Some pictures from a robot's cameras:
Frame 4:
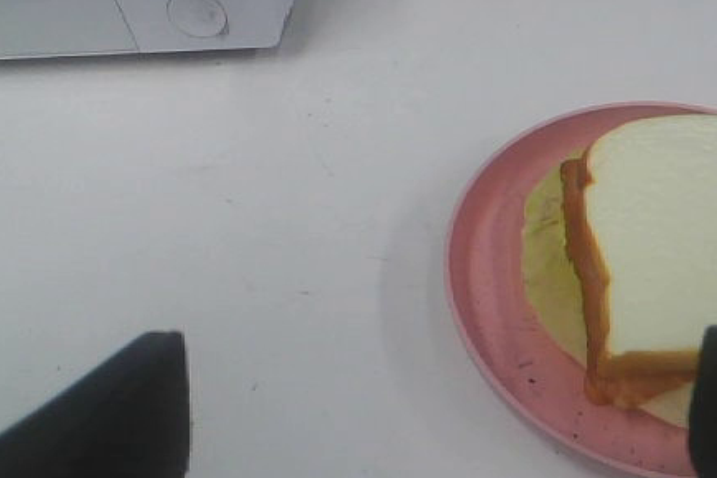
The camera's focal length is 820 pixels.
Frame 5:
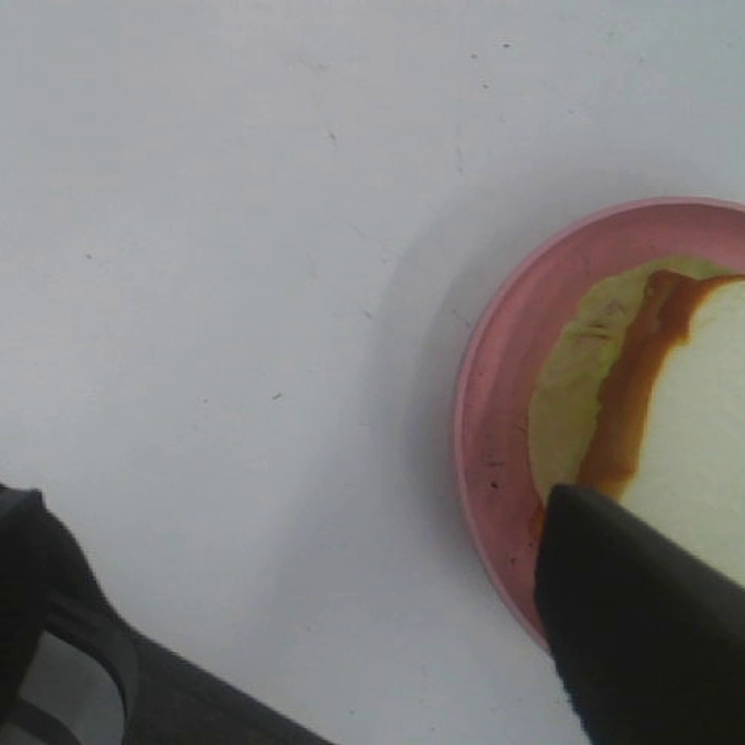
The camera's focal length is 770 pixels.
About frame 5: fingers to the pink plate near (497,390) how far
9.3 in
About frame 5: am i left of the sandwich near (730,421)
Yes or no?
yes
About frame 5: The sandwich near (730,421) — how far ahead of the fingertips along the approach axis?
6.4 in
